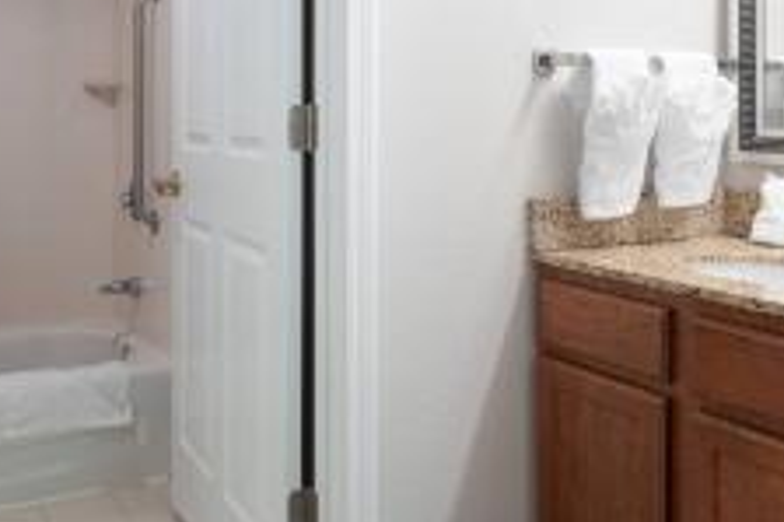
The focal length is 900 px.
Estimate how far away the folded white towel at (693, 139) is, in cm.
187.7
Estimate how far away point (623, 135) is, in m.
1.774
